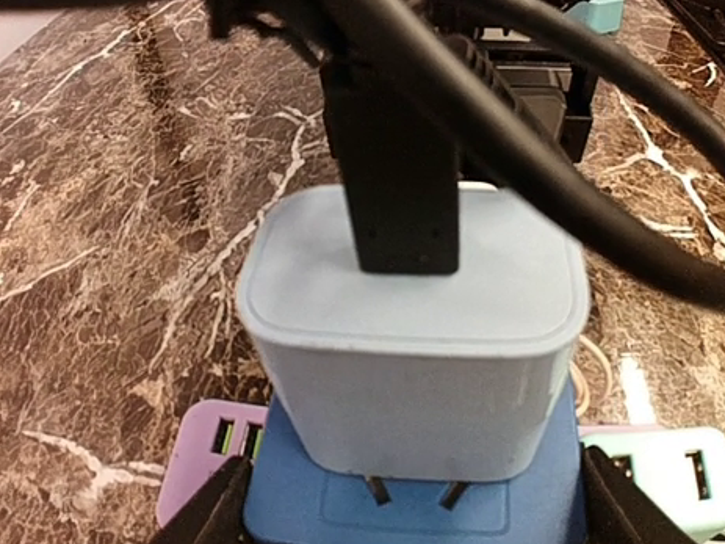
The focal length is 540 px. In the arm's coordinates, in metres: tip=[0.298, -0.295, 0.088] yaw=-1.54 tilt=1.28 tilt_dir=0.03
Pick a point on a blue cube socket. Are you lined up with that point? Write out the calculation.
Blue cube socket: at (317, 519)
Going straight down, the gripper lands at: (416, 481)
Offset right in the image ≈ -0.017 m
Offset up in the image ≈ -0.010 m
Image right, in the arm's axes = (cos(yaw), sin(yaw)) = (cos(-1.54), sin(-1.54)) = (0.031, -1.000)
Image up, in the arm's axes = (-sin(yaw), cos(yaw)) = (1.000, 0.031)
Move = offset right * image right + offset up * image up = -0.017 * (0.031, -1.000) + (-0.010) * (1.000, 0.031) = (-0.011, 0.017) m
New position = tip + move = (0.298, -0.295) + (-0.011, 0.017) = (0.287, -0.278) m
Length of the move = sqrt((-0.011)^2 + 0.017^2) = 0.02025 m
Lined up (within 0.02 m)? 0.02025 >= 0.02, so no
